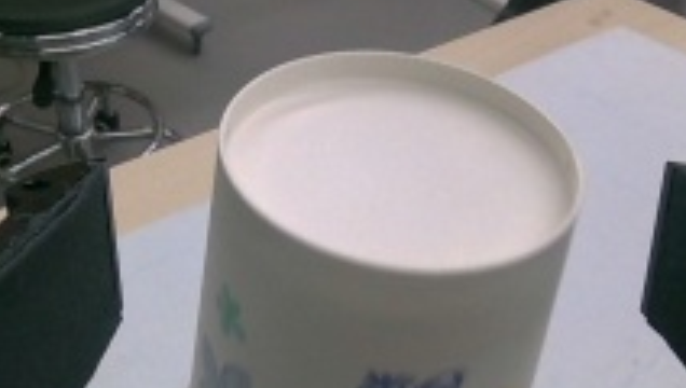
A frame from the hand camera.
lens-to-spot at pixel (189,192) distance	0.39 m
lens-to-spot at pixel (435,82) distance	0.12 m
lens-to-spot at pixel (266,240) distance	0.09 m
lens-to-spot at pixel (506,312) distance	0.09 m
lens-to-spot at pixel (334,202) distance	0.09 m
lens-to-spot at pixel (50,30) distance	0.93 m
